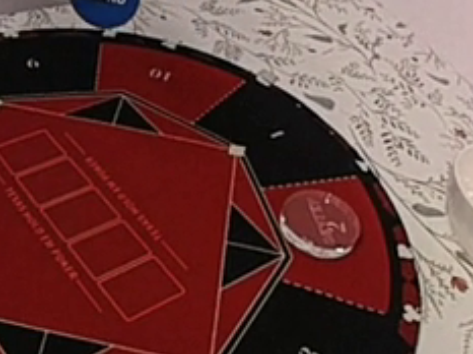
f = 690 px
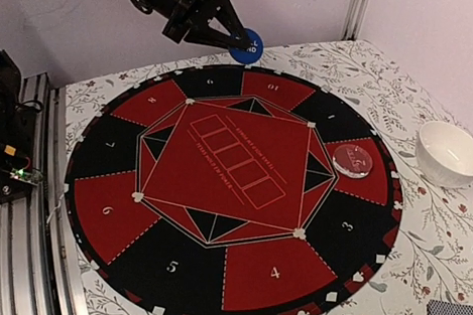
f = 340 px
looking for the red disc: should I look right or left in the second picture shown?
right
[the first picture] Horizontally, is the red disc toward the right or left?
right
